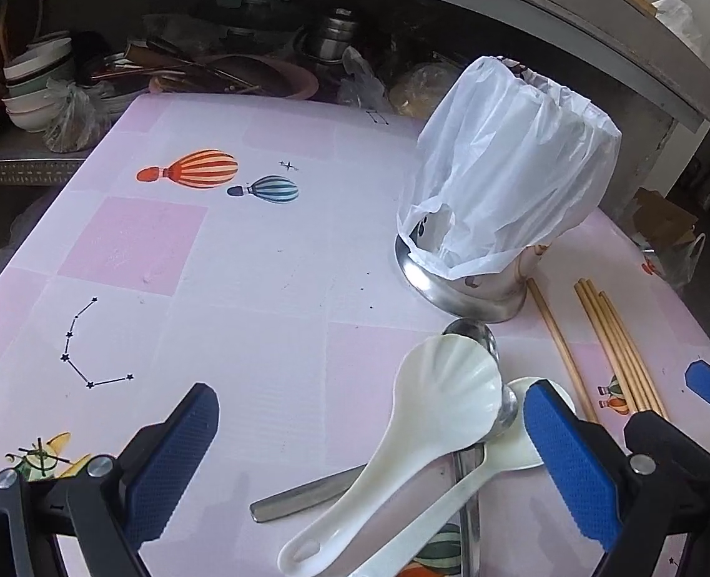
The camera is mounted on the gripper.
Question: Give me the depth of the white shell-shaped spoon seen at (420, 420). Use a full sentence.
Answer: From where the picture was taken, the white shell-shaped spoon seen at (420, 420) is about 19.9cm away.

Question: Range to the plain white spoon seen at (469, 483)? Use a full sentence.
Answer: The z-distance from the camera to the plain white spoon seen at (469, 483) is 16.8cm.

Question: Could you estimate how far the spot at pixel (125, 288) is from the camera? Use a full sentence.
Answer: Measured from the camera, the spot at pixel (125, 288) is 22.4cm away.

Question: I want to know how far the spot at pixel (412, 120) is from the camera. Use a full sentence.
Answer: Measured from the camera, the spot at pixel (412, 120) is 49.3cm away.

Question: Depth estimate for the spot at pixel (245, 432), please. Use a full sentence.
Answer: The spot at pixel (245, 432) is at a depth of 18.6cm.

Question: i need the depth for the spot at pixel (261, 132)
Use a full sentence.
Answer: The distance from the camera to the spot at pixel (261, 132) comes out to 38.4cm.

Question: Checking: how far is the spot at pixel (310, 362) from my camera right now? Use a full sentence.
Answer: The distance between the lens and the spot at pixel (310, 362) is 22.5cm.

